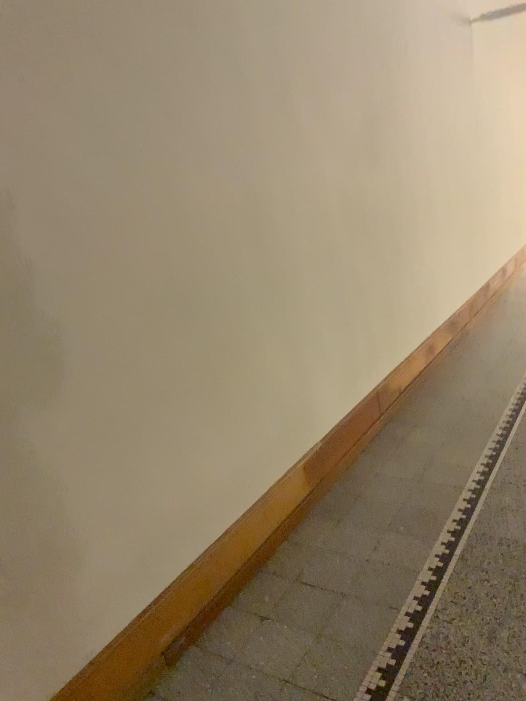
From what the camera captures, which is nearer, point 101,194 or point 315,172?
point 101,194

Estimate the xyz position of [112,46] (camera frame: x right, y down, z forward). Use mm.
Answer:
(-417, -827, 1619)

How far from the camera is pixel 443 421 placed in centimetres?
322

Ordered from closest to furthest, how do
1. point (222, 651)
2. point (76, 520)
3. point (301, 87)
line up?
point (76, 520), point (222, 651), point (301, 87)

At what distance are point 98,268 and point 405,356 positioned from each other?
8.30 ft

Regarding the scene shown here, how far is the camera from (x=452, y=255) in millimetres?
4496

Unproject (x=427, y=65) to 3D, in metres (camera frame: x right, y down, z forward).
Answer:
(1.14, -1.91, 3.99)

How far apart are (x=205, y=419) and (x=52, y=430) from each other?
0.64 meters

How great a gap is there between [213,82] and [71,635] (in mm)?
1786

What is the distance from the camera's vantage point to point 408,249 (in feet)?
12.1

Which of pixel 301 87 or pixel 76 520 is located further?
pixel 301 87

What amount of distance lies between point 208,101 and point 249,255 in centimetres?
56

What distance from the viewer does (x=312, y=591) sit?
206 centimetres

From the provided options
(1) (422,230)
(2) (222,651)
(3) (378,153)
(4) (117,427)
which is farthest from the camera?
(1) (422,230)

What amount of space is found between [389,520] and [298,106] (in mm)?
1798

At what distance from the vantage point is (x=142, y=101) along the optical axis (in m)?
1.73

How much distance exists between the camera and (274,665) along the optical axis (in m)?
1.76

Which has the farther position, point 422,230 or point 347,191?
point 422,230

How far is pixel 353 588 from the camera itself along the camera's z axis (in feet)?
6.69

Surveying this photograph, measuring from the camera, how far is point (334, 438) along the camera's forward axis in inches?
111

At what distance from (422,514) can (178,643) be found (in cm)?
110

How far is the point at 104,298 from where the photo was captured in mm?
1627

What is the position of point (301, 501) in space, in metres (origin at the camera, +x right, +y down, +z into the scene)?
(0.17, 0.69, 2.54)
